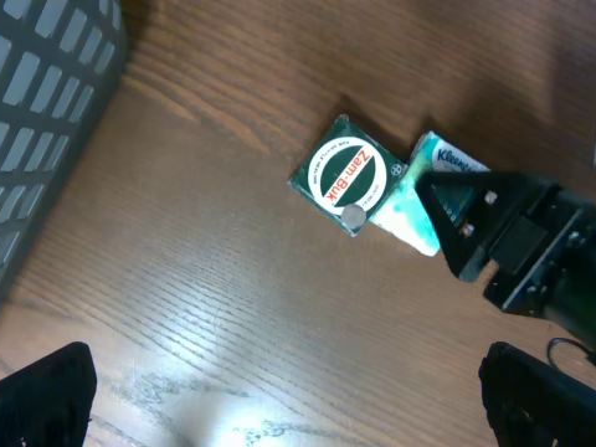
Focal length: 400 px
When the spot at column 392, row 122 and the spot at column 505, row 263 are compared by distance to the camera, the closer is the spot at column 505, row 263.
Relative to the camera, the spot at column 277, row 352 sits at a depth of 32 cm.
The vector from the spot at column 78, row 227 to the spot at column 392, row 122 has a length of 26 cm.
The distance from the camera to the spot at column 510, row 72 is 31 cm.
